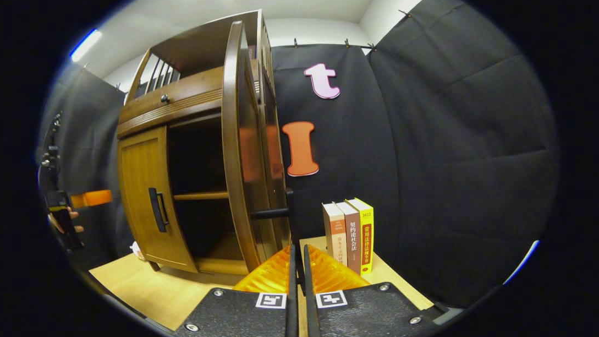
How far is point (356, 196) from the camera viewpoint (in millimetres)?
965

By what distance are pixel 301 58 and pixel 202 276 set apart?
148.6cm

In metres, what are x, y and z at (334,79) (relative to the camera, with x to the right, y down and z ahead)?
(0.228, -0.651, 0.985)

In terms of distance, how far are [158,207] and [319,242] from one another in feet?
2.503

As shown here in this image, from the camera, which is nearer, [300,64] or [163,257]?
[163,257]

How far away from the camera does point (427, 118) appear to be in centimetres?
69.2

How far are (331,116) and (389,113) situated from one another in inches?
15.35

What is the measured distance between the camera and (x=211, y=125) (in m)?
0.473

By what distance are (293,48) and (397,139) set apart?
3.302ft

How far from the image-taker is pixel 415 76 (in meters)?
0.691

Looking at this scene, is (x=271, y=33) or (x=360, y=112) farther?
(x=271, y=33)

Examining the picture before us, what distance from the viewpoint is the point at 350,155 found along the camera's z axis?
3.171 ft

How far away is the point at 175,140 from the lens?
0.448 m

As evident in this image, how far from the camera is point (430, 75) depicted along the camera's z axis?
1.892 feet

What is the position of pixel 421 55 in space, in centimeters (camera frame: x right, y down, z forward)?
(66.2, -67.3, 58.0)

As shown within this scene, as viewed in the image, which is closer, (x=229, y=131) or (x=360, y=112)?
(x=229, y=131)

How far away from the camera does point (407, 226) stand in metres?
0.862

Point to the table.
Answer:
(161, 292)
